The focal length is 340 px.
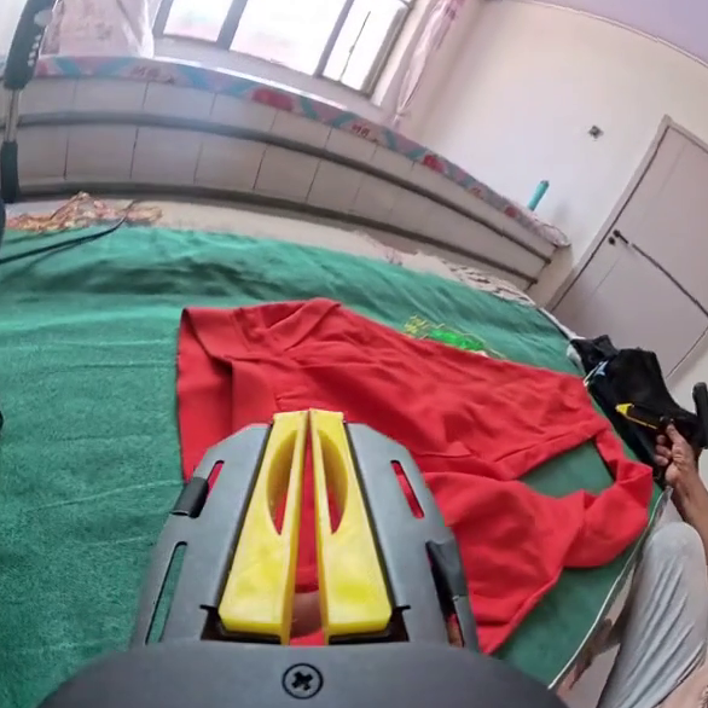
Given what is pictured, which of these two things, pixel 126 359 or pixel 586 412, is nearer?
pixel 126 359

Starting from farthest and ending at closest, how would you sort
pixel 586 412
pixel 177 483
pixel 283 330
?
pixel 586 412
pixel 283 330
pixel 177 483

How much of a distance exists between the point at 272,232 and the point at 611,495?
100.1cm

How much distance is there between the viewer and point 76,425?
0.922 feet

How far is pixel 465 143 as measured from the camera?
3846 millimetres

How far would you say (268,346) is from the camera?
0.473m

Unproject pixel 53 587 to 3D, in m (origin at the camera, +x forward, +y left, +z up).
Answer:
(0.158, 0.239, -0.174)

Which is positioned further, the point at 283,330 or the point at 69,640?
the point at 283,330

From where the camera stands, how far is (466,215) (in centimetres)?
236.1

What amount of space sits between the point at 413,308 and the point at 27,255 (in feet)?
2.775

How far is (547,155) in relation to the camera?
3120 mm

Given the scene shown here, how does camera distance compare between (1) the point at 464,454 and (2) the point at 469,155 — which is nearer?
(1) the point at 464,454

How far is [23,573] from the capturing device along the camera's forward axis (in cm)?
15.2

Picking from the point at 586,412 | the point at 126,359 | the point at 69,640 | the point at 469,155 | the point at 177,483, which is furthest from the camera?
the point at 469,155

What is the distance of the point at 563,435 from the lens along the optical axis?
0.696 m

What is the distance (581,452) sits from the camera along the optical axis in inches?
27.55

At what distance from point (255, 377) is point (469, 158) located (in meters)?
4.528

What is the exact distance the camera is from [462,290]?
1.142m

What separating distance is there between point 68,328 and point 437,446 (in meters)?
0.540

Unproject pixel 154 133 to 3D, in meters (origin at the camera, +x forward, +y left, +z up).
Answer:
(1.150, 0.788, 0.978)

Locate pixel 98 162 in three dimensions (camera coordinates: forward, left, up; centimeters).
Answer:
(109.1, 102.2, 87.6)

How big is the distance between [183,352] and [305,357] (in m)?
0.167

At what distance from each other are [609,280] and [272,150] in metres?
3.111
